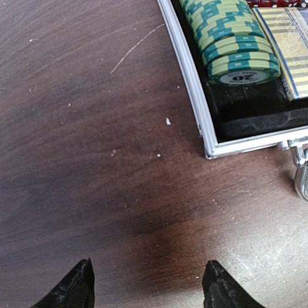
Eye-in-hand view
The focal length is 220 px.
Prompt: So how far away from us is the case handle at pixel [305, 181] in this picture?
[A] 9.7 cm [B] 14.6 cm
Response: A

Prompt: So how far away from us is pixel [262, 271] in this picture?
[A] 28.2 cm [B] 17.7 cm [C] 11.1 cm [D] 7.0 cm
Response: C

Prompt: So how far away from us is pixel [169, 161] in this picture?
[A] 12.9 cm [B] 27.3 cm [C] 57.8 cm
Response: A

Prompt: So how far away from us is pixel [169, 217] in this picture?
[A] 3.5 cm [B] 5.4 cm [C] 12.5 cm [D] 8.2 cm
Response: C

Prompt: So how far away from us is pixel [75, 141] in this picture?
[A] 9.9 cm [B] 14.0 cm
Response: B

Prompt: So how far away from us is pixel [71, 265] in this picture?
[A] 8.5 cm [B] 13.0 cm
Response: B

